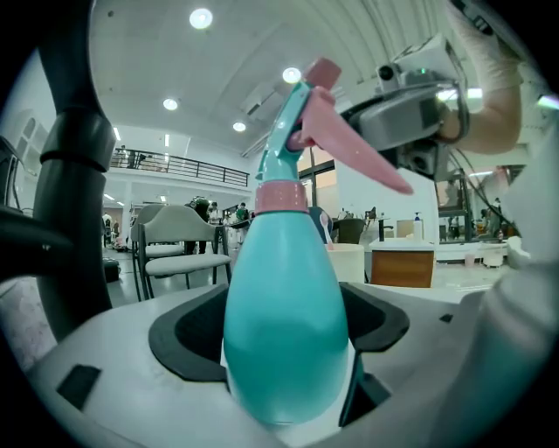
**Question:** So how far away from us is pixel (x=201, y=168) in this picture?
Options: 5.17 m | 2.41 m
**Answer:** 5.17 m

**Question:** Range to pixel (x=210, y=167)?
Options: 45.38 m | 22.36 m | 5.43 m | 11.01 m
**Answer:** 5.43 m

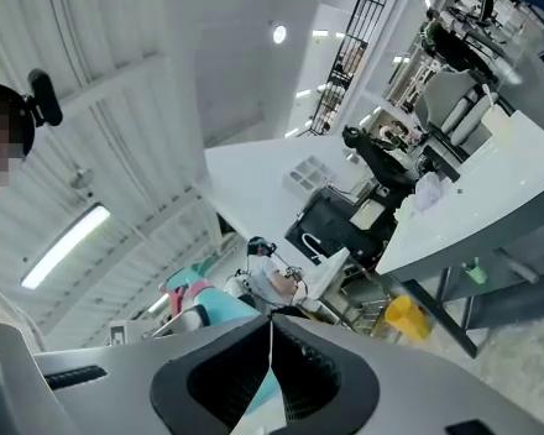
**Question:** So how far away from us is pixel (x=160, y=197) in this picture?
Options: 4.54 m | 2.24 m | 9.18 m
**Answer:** 2.24 m

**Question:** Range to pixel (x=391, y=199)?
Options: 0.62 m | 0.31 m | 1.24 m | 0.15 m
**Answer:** 1.24 m

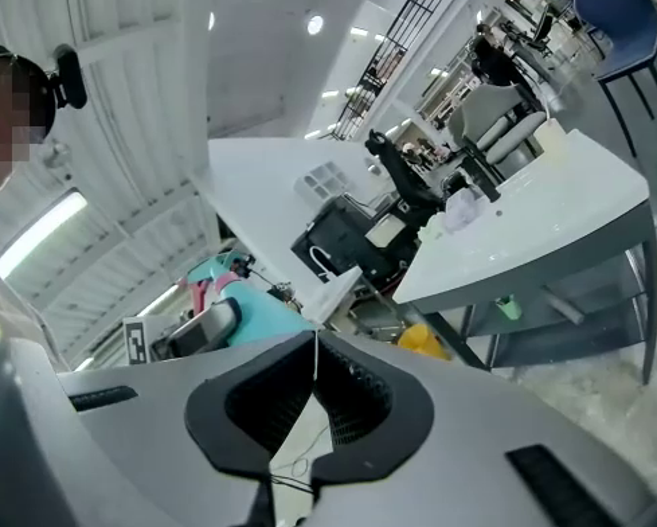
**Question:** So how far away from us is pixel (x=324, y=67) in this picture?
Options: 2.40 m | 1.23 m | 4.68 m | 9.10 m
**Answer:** 4.68 m

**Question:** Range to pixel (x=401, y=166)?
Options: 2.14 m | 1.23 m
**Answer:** 1.23 m

